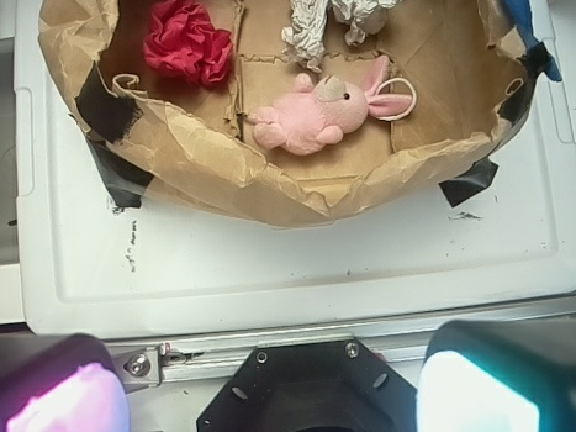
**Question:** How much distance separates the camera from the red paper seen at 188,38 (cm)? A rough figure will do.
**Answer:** 26 centimeters

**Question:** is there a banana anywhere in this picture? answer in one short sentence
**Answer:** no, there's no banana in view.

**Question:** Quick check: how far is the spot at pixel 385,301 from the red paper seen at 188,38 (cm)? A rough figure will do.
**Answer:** 22 centimeters

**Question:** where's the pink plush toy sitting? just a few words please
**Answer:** in the brown paper bag

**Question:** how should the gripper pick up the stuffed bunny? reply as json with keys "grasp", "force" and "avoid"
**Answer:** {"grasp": "around the middle of the body", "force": "gentle, it's soft and squishy", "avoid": "pulling on the ears or the loop"}

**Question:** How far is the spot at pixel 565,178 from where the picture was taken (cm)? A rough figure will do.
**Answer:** 30 centimeters

